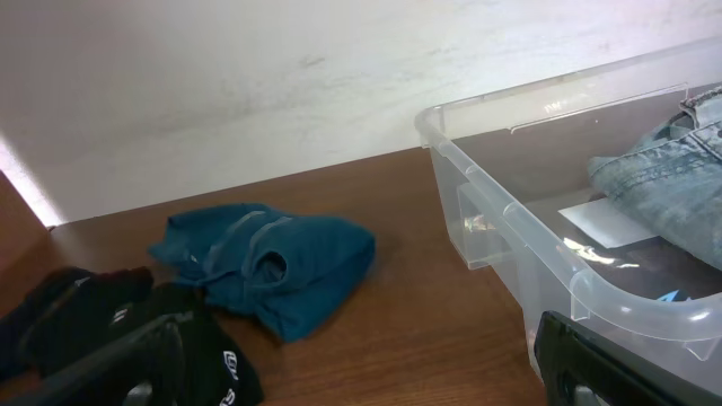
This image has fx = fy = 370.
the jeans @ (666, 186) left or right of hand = right
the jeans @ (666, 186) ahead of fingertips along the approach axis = 216 mm
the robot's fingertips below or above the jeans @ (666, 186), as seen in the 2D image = below
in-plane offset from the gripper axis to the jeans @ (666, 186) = right by 260 mm, down by 51 mm
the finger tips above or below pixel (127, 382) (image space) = above
